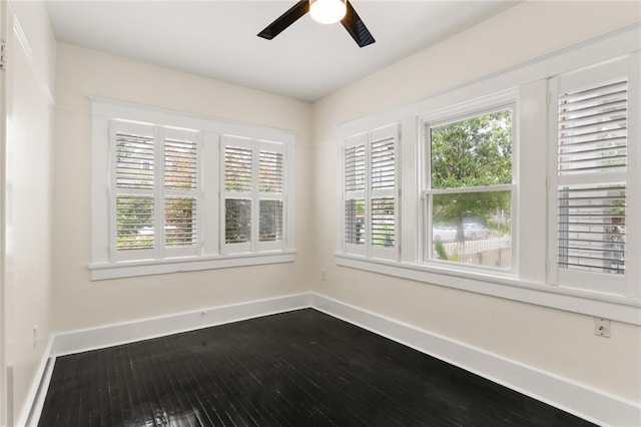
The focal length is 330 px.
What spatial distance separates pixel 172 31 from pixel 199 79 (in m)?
0.92

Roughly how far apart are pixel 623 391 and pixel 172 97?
4438 millimetres

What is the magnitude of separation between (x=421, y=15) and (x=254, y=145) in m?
2.33

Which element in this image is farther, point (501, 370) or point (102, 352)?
point (102, 352)

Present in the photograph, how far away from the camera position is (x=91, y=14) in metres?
2.58

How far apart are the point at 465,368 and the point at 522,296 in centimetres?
79

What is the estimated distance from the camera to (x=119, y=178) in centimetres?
325

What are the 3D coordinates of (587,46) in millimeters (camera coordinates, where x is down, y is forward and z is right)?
(-1068, 2100, 1710)

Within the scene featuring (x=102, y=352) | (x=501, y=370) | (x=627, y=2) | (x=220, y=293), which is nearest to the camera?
(x=627, y=2)

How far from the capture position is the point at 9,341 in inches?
63.5

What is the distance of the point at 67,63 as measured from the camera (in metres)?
3.02

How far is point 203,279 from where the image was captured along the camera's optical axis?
3764 millimetres

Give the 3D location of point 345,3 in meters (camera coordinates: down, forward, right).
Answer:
(-1.15, 1.79, 0.13)

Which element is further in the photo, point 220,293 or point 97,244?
point 220,293

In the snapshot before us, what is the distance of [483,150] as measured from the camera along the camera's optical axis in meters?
2.79

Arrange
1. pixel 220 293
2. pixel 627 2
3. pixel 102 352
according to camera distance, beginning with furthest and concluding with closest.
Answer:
pixel 220 293 > pixel 102 352 > pixel 627 2

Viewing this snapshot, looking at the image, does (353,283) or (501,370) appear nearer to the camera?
(501,370)

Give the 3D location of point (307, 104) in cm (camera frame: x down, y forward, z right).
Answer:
(-153, 461, -18)

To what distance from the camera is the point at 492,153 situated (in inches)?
107

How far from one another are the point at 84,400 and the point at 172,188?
6.54 ft

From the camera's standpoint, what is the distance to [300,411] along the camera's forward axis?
7.12ft

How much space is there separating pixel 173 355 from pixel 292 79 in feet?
10.3

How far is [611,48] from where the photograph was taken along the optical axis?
201 cm
